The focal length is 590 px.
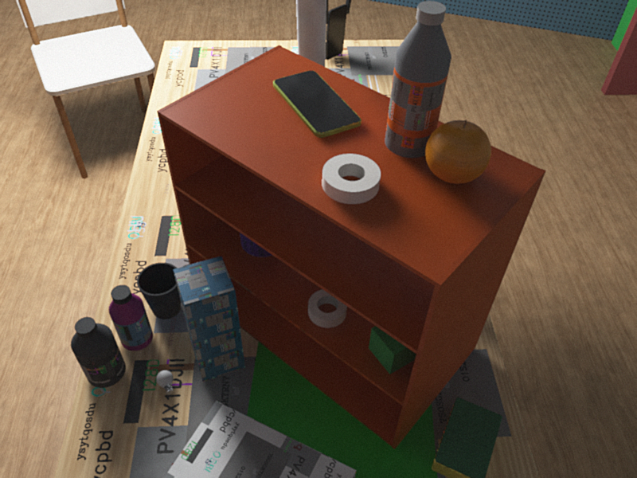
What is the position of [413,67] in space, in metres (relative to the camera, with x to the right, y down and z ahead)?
(0.105, -0.190, 0.648)

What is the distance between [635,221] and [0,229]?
2679 millimetres

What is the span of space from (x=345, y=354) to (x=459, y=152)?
13.53 inches

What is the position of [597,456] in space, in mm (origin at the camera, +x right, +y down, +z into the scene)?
(864, 672, 1815)

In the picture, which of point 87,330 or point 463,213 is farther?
point 87,330

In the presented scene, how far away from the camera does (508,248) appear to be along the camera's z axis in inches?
31.05

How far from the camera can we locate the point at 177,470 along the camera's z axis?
82.9cm

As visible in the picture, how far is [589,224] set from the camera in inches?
98.83

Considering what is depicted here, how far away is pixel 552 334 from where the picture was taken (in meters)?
2.118

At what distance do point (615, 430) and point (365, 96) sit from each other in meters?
1.593

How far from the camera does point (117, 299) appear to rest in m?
0.913

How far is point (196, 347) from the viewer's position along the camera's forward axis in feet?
2.911

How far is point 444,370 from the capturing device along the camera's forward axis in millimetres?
885

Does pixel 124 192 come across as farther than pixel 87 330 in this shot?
Yes

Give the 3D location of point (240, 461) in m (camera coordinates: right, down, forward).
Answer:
(-0.111, 0.319, 0.840)

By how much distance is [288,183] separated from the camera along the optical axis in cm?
69.8

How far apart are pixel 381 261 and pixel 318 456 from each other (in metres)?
0.301

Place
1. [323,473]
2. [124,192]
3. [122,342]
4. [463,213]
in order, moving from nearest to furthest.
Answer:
[463,213], [323,473], [122,342], [124,192]

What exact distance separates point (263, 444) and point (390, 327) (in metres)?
0.292

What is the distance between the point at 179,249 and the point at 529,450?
717mm

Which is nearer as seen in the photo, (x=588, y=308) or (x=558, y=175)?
(x=588, y=308)

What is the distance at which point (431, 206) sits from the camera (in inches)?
26.64

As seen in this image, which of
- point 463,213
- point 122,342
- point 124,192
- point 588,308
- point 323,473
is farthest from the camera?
point 124,192
